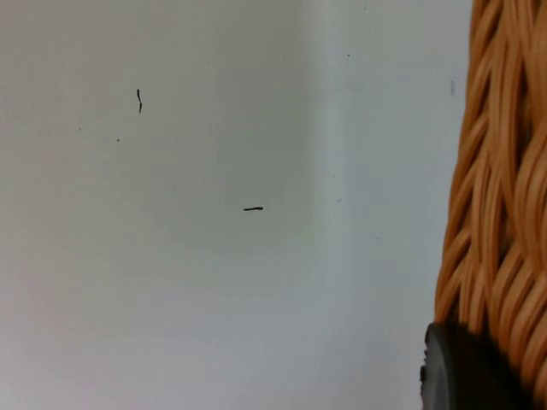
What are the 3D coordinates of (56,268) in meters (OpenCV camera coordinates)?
(-0.129, 0.032, 0.311)

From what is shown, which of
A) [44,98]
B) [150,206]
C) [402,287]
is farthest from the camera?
[402,287]

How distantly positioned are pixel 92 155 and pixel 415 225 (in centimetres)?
24.5

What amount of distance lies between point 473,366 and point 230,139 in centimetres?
26.2

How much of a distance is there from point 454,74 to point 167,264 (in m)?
0.26

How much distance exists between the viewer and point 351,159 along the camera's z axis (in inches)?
15.00

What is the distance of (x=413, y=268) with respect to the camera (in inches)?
16.50

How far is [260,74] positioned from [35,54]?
13.2cm

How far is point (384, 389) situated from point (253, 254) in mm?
165

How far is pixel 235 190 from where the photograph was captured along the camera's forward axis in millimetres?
348

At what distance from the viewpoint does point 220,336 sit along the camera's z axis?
0.36 meters

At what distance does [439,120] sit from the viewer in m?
0.41

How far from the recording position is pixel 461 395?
0.299 feet

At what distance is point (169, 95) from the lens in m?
0.32

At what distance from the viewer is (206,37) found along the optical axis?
12.81 inches

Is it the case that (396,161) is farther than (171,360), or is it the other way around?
(396,161)

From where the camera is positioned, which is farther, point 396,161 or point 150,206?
point 396,161

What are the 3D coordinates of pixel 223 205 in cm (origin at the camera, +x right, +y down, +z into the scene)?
(-3.5, -0.6, 34.7)

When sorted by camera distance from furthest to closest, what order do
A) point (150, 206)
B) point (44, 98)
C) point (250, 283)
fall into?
point (250, 283) > point (150, 206) > point (44, 98)

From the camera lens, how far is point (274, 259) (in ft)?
1.21

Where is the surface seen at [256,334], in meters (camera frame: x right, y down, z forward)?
(-0.014, 0.085, 0.371)

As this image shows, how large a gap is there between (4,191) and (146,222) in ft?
0.26

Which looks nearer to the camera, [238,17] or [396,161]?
[238,17]
